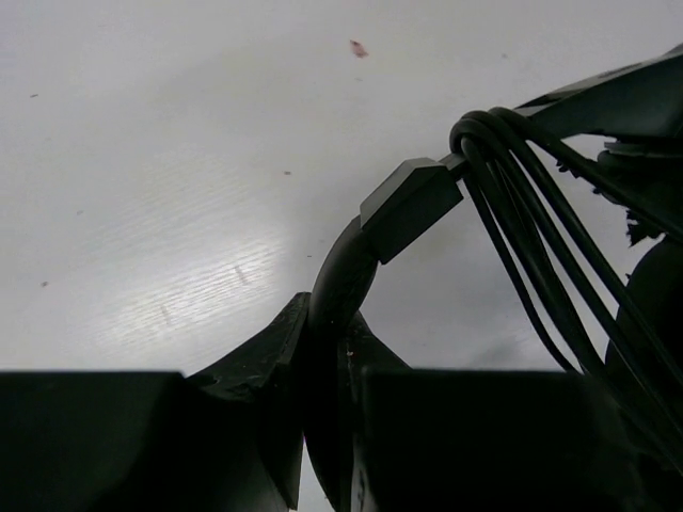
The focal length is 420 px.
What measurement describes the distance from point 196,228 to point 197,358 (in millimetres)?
100

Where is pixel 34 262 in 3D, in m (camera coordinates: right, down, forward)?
(-0.228, 0.002, 0.308)

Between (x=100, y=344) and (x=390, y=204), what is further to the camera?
(x=100, y=344)

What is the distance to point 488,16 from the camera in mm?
330

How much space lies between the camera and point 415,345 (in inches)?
13.20

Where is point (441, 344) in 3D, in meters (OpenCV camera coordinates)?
(0.080, 0.068, 0.337)

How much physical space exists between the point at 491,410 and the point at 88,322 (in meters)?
0.347

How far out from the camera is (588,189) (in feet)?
1.118

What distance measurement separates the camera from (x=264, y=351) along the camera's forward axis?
3.79 inches

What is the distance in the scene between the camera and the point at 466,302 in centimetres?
33.7

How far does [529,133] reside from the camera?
0.097 metres

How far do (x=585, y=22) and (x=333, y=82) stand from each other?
212mm

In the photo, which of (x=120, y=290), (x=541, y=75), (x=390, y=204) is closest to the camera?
(x=390, y=204)

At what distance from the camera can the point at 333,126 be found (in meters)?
0.323

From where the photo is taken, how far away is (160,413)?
36 millimetres

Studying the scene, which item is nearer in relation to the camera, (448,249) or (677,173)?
(677,173)

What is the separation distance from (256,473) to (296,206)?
270 millimetres
